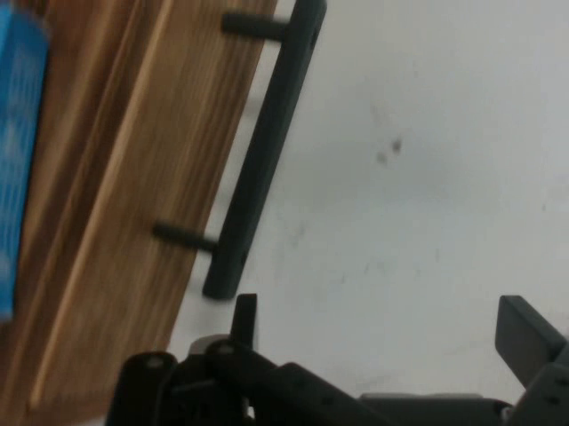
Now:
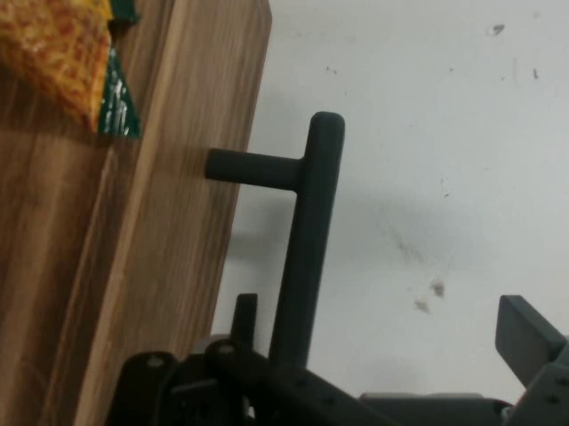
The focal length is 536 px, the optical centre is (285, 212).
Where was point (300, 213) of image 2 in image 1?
[280, 61]
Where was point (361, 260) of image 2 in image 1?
[341, 122]
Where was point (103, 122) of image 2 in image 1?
out of view
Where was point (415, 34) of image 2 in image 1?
out of view
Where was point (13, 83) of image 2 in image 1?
out of view
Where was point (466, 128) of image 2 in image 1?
[440, 20]
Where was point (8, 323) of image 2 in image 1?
[72, 87]
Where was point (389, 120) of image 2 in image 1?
[380, 12]
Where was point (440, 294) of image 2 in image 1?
[397, 150]
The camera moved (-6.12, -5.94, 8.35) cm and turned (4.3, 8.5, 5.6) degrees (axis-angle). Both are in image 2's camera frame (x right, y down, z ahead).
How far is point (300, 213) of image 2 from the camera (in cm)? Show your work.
In image 1: (280, 61)
Lens distortion: small
Corrected for the turn = (280, 61) rotated by (-4.3, -8.5, -5.6) degrees = (188, 107)
Parallax in x = 188 - 300 = -112 px
Pixels from centre = 188 - 285 = -97 px
Depth = (focal length * move right - pixels from centre * move ahead) / parallax = (536 * (-6.12) - (-97) * 8.35) / (-112) = (-3280.32 - (-809.95)) / (-112) = -2470.37 / (-112) = 22.1 cm
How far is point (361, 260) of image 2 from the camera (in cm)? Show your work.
In image 1: (341, 122)
Lens distortion: small
Corrected for the turn = (341, 122) rotated by (-4.3, -8.5, -5.6) degrees = (254, 162)
Parallax in x = 254 - 361 = -107 px
Pixels from centre = 254 - 285 = -31 px
Depth = (focal length * move right - pixels from centre * move ahead) / parallax = (536 * (-6.12) - (-31) * 8.35) / (-107) = (-3280.32 - (-258.85)) / (-107) = -3021.47 / (-107) = 28.2 cm
